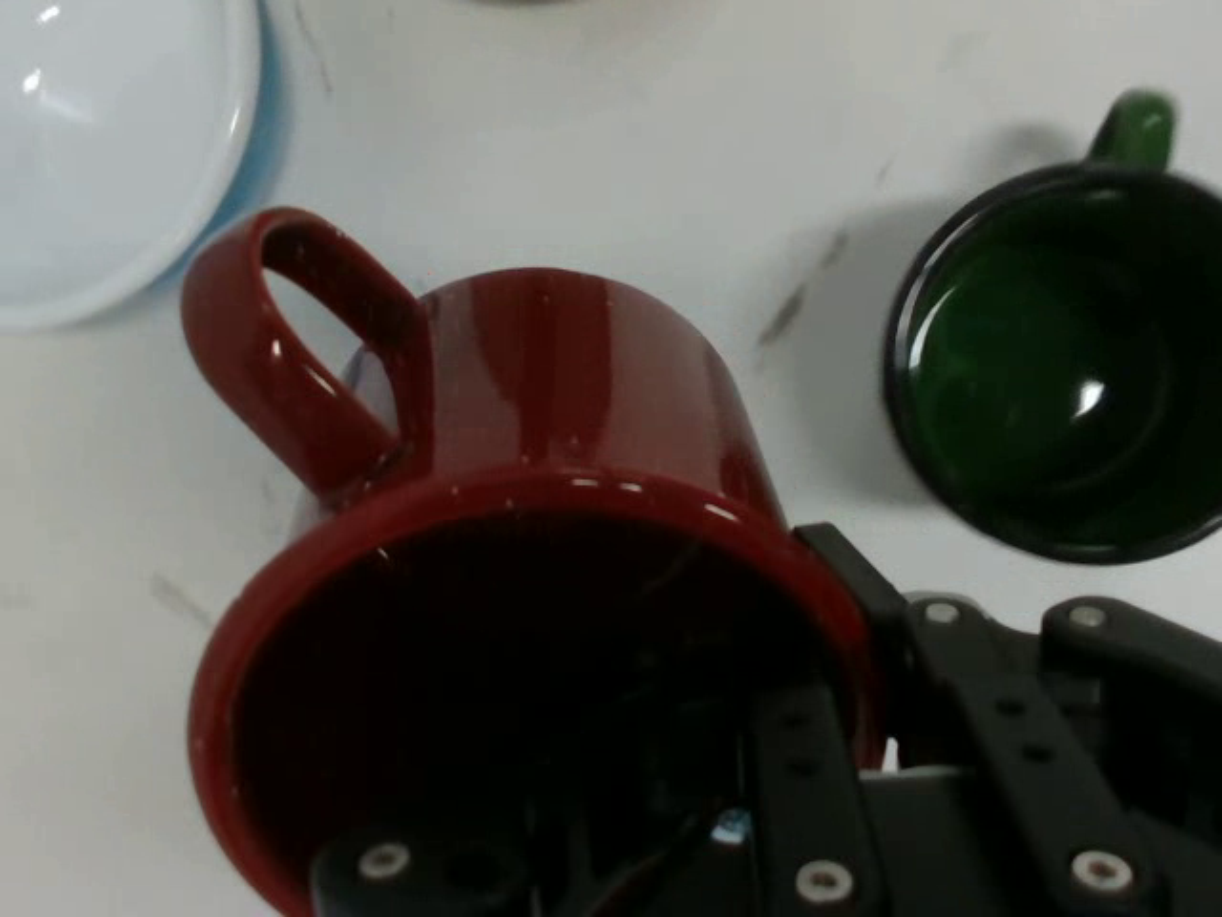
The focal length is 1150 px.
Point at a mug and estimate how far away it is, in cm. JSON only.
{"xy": [1054, 367], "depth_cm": 32.6}
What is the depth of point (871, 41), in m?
0.34
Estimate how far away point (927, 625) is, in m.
0.15
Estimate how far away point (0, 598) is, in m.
0.40
